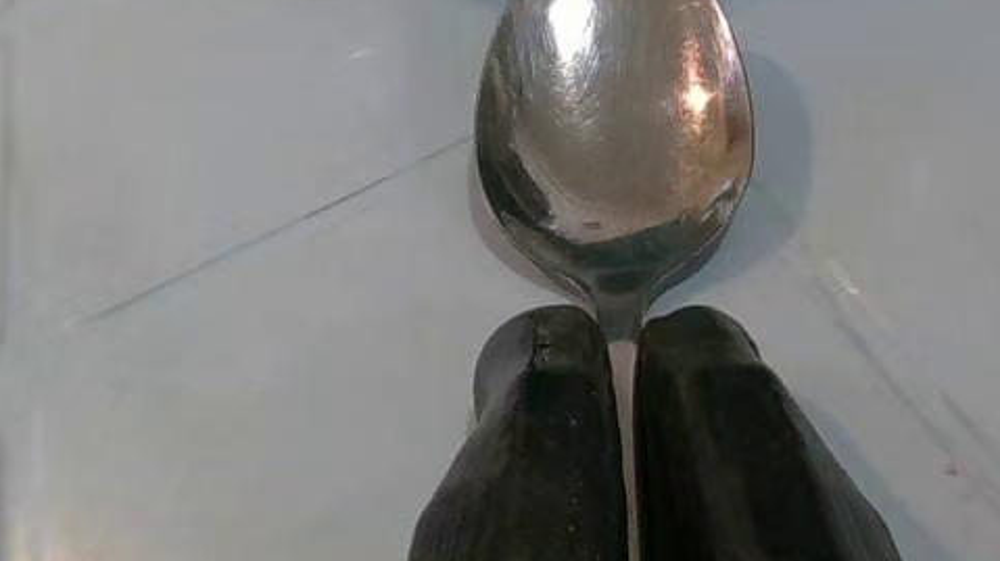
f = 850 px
[request] To grasp the steel spoon, what opening width is needed, in metres?
[reply] 0.047 m
[request] please estimate depth for the steel spoon
Report lengths in metres.
[reply] 0.123 m
